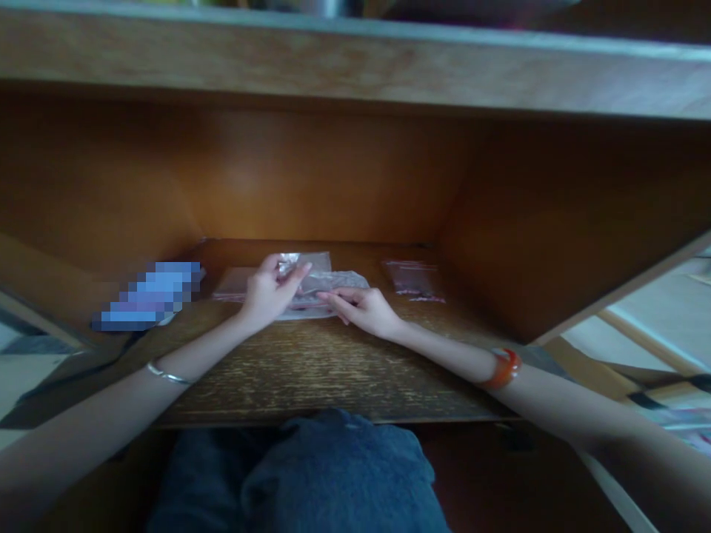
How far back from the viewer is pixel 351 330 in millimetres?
339

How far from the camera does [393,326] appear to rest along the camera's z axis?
29.2 cm

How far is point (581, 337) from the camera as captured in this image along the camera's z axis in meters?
0.460

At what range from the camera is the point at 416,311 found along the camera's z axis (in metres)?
0.390

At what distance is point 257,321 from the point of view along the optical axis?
0.272m

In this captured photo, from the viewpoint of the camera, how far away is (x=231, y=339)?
9.96 inches

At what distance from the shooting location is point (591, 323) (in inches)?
17.91

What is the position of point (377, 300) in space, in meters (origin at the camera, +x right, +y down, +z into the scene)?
(0.027, 0.057, 0.299)

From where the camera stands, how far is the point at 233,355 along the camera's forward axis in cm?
28.0

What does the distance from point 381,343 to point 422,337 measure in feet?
0.205

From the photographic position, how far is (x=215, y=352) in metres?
0.241

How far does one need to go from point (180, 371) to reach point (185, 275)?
0.215m

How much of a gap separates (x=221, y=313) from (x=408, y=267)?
34.1 cm

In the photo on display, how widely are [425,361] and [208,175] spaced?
22.99 inches

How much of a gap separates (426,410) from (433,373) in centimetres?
5.3

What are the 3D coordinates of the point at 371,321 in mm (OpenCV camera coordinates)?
(19, 89, 292)

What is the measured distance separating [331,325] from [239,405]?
0.159 m

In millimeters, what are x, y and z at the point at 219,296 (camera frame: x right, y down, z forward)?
(-215, 63, 352)
